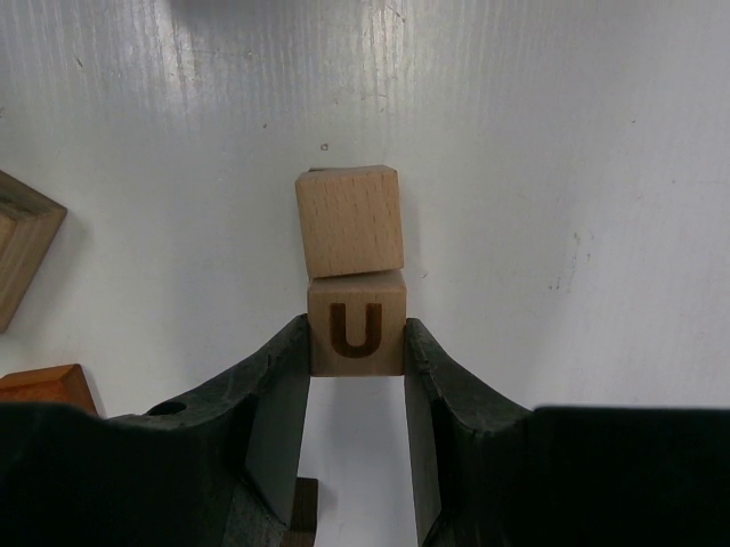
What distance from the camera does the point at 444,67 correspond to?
163 mm

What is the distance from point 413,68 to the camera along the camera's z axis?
6.38 inches

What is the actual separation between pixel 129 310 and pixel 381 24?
14.5 cm

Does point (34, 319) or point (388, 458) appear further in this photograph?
point (388, 458)

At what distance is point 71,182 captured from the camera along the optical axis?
16.2cm

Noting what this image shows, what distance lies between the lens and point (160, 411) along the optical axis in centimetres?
7.3

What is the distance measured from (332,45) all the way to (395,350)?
4.25 inches

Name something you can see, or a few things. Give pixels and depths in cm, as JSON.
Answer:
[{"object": "plain tan cube", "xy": [349, 219], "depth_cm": 13.1}]

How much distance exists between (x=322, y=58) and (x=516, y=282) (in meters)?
0.117

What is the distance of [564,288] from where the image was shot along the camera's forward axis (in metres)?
0.193

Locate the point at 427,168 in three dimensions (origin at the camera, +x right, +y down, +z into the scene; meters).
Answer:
(0.020, -0.040, 0.173)

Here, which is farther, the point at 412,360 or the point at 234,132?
the point at 234,132

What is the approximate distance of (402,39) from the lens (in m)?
0.159

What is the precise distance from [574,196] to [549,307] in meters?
0.048

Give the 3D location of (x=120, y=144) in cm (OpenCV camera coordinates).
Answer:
(-9.1, -4.6, 16.0)

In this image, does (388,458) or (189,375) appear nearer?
(189,375)

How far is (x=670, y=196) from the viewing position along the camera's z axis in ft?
0.610

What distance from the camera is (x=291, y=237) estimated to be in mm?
175
